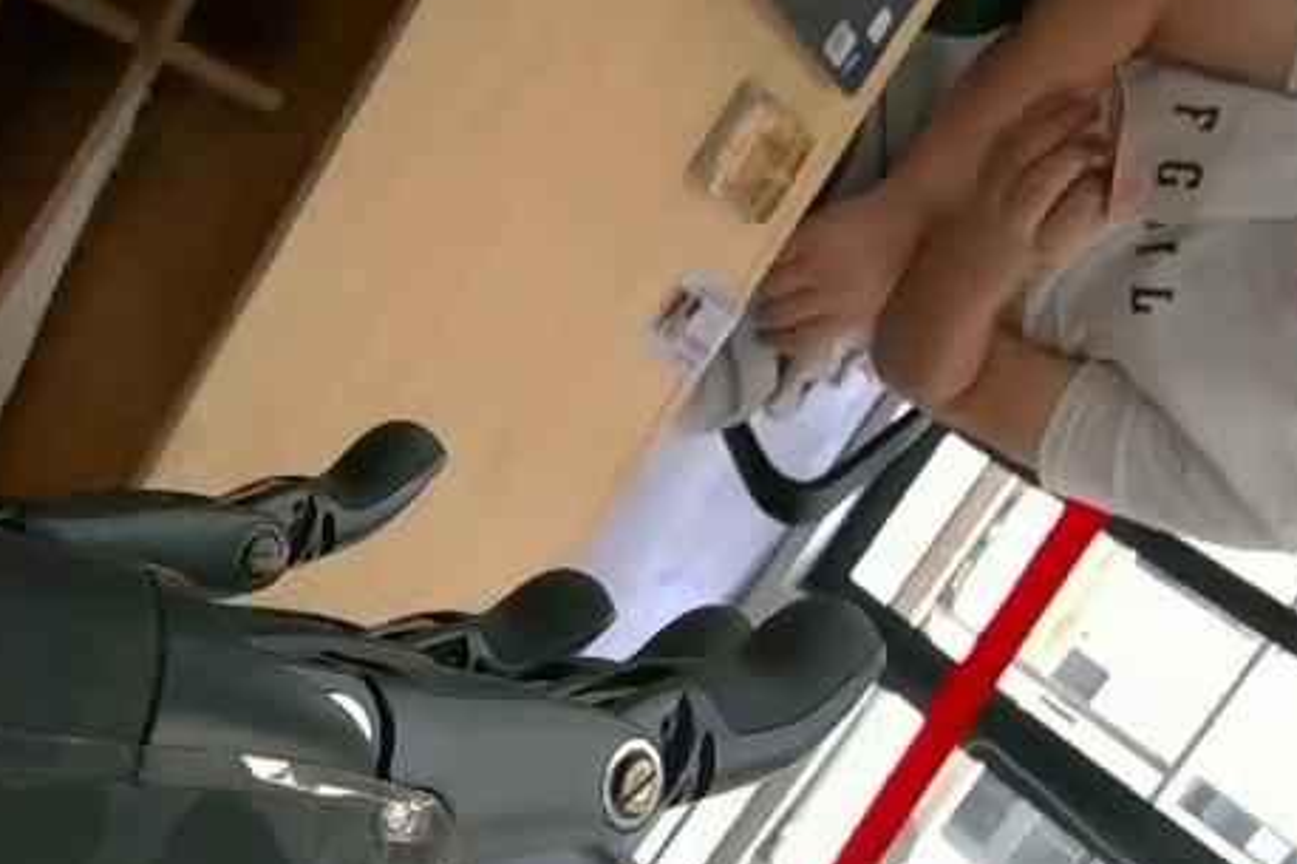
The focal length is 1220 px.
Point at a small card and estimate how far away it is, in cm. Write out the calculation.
Pixel: (700, 313)
Edge pixels: (664, 361), (720, 283)
Apparent size = sqrt((720 - 664)^2 + (361 - 283)^2) = 96 px
Real size ≈ 5.3 cm
Depth = focal length * real size / apparent size = 1220 * 5.3 / 96 = 67.4 cm
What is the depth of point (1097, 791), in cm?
325.3
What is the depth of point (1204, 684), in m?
3.345
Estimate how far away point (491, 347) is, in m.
0.542
